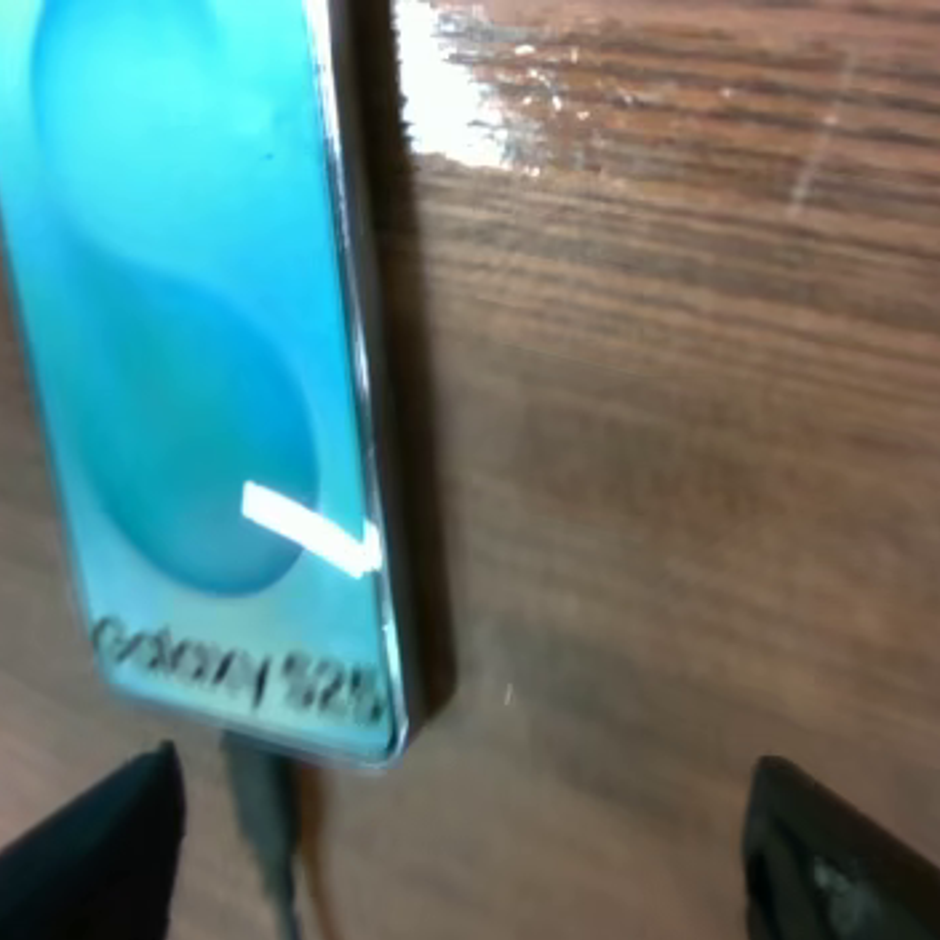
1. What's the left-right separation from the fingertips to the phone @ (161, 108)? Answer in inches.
1.6 in left
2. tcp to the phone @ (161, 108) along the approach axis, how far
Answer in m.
0.055 m
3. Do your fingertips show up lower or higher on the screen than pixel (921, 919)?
higher
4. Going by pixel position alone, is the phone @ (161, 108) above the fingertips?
yes
